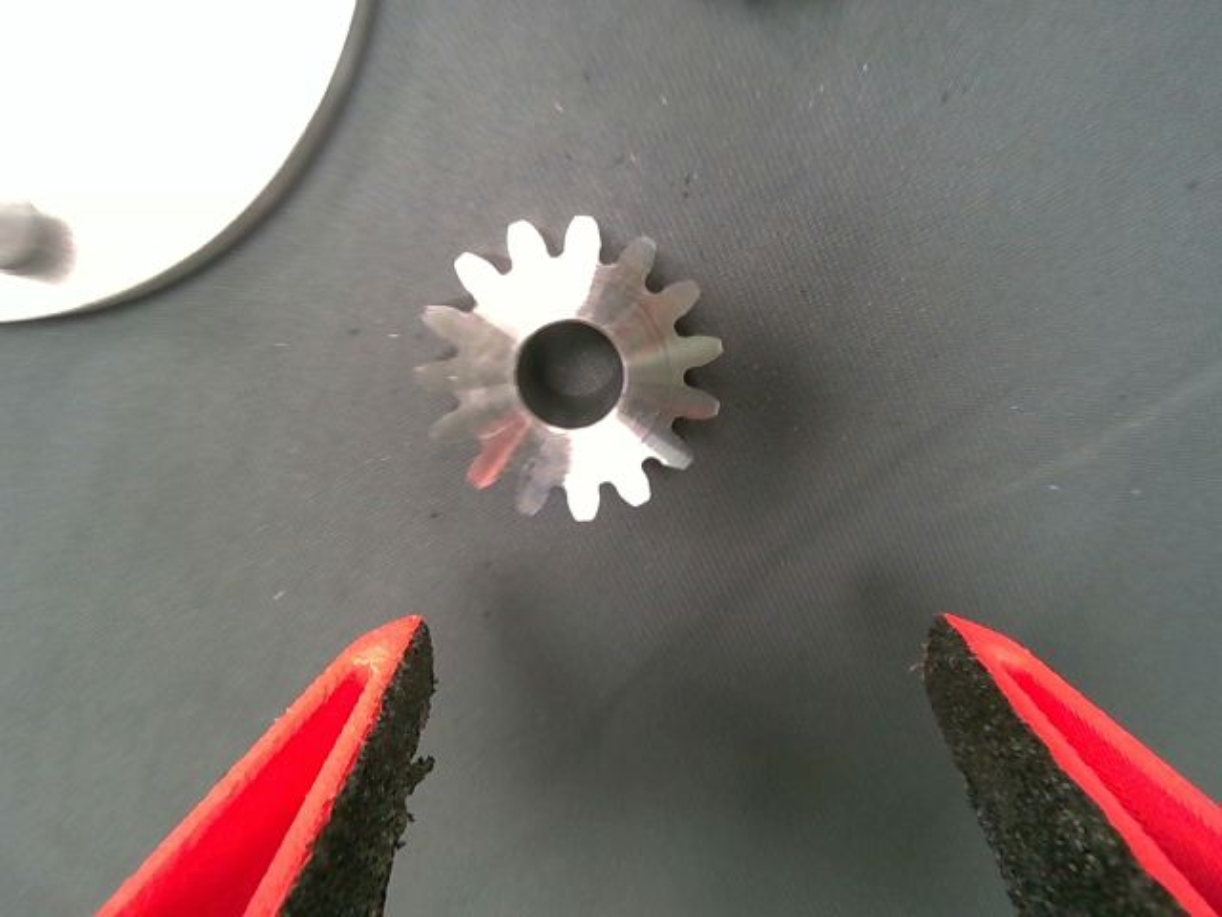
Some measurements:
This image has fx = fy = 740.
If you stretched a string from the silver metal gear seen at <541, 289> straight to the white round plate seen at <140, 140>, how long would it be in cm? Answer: about 6.3 cm
